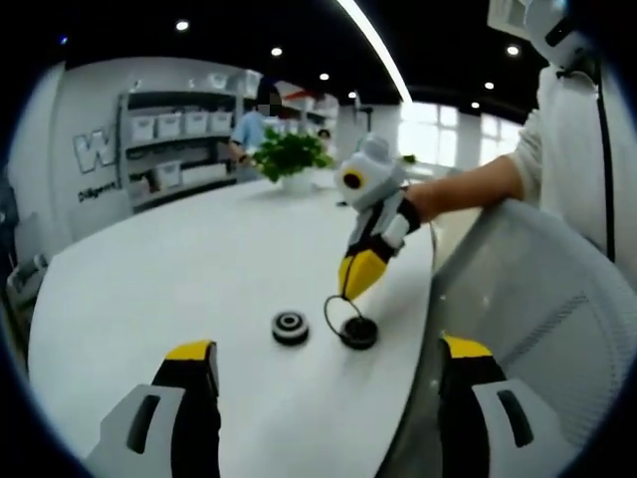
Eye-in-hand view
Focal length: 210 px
From the camera's point of view, is the spot at (x=487, y=155) or the spot at (x=312, y=339) farther away?
=> spot at (x=487, y=155)
Using depth, how far is the spot at (x=487, y=155) from the spot at (x=375, y=336)? Answer in cm.
=> 504.7
Is the spot at (x=274, y=312) less than 14 cm away from where the picture was taken? Write 1 for yes and 0 for no.
=> 0
Estimate the camera's range to the spot at (x=473, y=136). Answer in cm.
=> 329.9
distance camera the spot at (x=220, y=159)
Answer in cm.
=> 252.1
Distance of the spot at (x=288, y=415) from camera < 8 cm? Write 1 for yes and 0 for no.
=> 0
Range to the spot at (x=375, y=336)? Answer in cm.
=> 21.5
